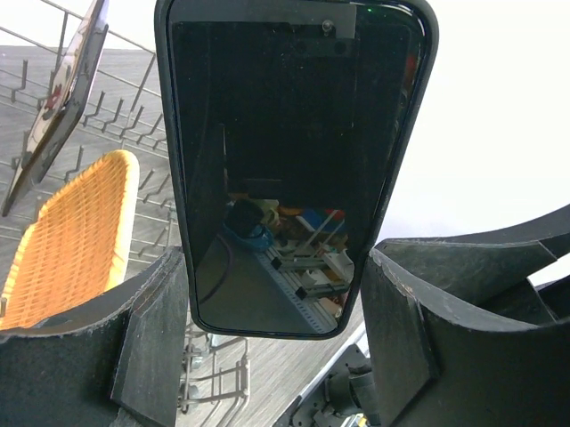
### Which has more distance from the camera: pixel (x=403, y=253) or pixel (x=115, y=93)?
pixel (x=115, y=93)

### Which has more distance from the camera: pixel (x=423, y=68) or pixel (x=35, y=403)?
pixel (x=423, y=68)

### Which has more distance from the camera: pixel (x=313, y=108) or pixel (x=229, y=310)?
pixel (x=229, y=310)

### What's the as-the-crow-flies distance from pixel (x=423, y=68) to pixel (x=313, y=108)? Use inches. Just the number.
1.3

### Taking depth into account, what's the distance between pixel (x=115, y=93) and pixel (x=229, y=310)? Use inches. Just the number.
23.1

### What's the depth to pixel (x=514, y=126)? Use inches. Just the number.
21.9

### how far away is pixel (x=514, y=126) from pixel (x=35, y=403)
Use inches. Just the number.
26.4

